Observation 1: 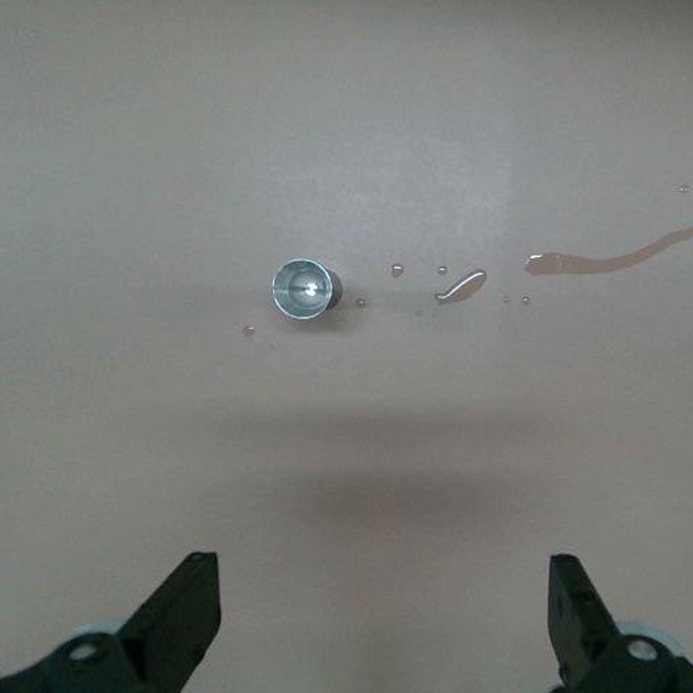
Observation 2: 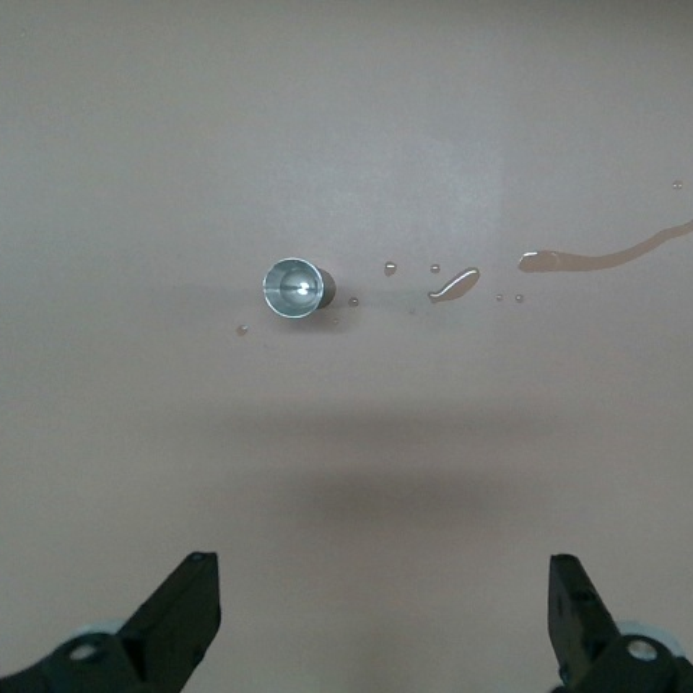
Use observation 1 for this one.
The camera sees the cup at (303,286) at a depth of 468 mm.
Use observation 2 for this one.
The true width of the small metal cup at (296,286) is 49 mm.
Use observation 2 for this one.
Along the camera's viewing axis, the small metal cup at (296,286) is 468 mm out.
